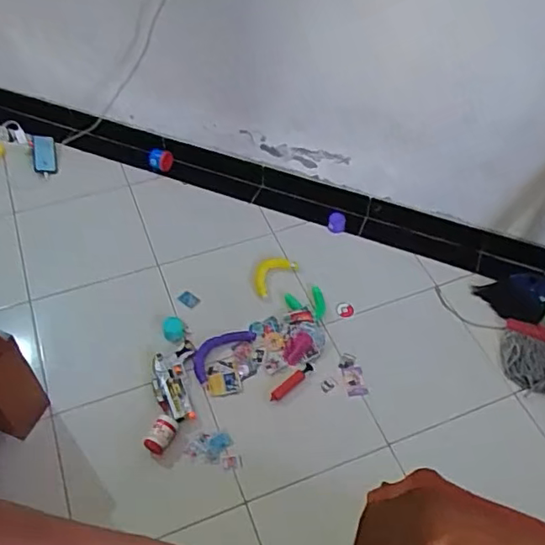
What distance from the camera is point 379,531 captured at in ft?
3.21

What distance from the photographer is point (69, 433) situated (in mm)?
1476

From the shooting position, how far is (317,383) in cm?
161.0

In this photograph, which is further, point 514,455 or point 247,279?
point 247,279

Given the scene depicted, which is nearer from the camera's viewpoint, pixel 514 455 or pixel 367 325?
pixel 514 455

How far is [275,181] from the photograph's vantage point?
6.611 ft

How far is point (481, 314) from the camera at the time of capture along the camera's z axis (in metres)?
1.76

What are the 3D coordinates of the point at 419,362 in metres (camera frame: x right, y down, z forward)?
(0.425, 0.259, 1.685)

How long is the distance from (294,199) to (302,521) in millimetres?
1060

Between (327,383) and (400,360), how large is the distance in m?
0.24

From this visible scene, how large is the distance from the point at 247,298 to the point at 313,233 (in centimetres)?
36.8

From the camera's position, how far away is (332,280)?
190.5 cm

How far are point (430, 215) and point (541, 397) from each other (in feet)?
2.17

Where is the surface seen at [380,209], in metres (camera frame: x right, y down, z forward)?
(0.364, -0.211, 1.961)

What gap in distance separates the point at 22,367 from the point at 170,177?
3.078 feet

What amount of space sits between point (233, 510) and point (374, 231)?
99.8 cm

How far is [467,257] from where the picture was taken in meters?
1.84

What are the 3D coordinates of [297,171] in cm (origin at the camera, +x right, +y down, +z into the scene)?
(8.4, -34.2, 196.5)

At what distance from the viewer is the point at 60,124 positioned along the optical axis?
7.054 feet

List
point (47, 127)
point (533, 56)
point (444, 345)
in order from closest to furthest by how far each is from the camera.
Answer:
point (533, 56), point (444, 345), point (47, 127)

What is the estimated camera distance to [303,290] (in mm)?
1744

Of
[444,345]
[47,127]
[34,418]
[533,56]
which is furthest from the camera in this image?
[47,127]
